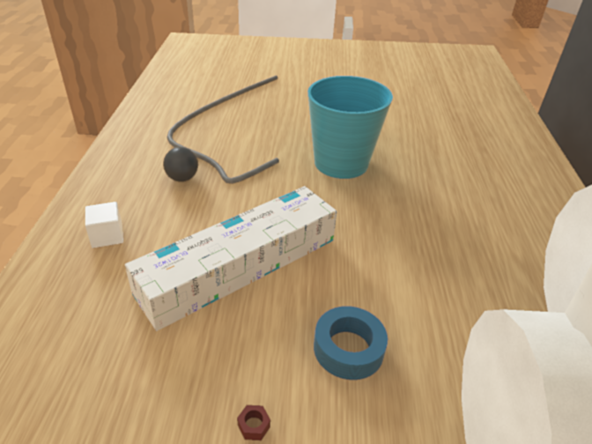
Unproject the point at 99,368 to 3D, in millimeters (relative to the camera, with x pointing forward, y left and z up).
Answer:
(357, 145, -108)

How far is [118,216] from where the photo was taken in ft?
1.487

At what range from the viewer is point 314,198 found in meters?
0.463

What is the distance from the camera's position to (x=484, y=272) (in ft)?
1.488

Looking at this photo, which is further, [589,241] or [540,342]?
[589,241]

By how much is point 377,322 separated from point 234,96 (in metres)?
0.428

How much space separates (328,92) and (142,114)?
0.845 ft

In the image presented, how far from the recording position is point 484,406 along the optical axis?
26.6cm

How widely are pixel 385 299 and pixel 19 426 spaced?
28.8 centimetres

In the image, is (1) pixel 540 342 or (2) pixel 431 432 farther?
(2) pixel 431 432

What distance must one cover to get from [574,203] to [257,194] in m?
0.310

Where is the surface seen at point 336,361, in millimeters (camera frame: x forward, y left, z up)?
(353, -28, -98)

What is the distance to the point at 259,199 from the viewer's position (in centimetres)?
52.0

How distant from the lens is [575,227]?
0.934 ft

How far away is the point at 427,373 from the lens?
1.216ft

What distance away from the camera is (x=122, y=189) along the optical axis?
1.715 ft

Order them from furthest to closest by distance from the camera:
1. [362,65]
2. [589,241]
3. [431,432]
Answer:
[362,65], [431,432], [589,241]

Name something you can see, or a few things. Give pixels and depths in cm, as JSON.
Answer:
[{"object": "block", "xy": [104, 225], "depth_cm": 44.0}, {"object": "cup", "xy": [343, 130], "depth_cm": 50.6}]
